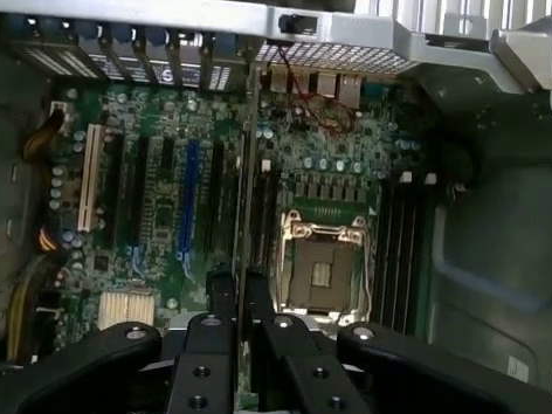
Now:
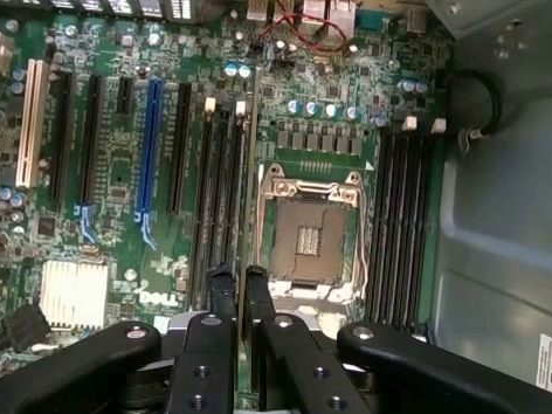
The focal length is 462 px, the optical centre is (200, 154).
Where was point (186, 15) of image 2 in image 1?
[220, 88]
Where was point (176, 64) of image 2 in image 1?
[210, 126]
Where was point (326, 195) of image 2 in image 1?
[336, 236]
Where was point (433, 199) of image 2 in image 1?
[426, 239]
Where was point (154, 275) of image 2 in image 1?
[192, 304]
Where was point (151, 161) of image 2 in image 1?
[190, 208]
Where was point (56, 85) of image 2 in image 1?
[110, 145]
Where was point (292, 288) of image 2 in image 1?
[308, 314]
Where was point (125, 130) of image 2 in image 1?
[168, 181]
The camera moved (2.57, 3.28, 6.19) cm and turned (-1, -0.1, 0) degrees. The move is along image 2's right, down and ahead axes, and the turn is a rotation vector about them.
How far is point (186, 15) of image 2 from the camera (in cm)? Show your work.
Match in image 1: (220, 88)
Lens distortion: small
Without the rotation = (220, 88) rotated by (1, 0.1, 0) degrees = (221, 80)
Disparity in y = 80 - 15 = 65 px
Pixels from centre = 80 - 154 = -74 px
Depth = (focal length * move down - pixels from centre * move ahead) / disparity = (462 * 3.28 - (-74) * 6.19) / 65 = (1515.36 - (-458.06)) / 65 = 1973.42 / 65 = 30.4 cm
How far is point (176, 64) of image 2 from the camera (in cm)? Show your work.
Match in image 1: (210, 126)
Lens distortion: small
Without the rotation = (210, 126) rotated by (1, 0.1, 0) degrees = (211, 118)
Disparity in y = 118 - 64 = 54 px
Pixels from centre = 118 - 154 = -36 px
Depth = (focal length * move down - pixels from centre * move ahead) / disparity = (462 * 3.28 - (-36) * 6.19) / 54 = (1515.36 - (-222.84)) / 54 = 1738.2 / 54 = 32.2 cm
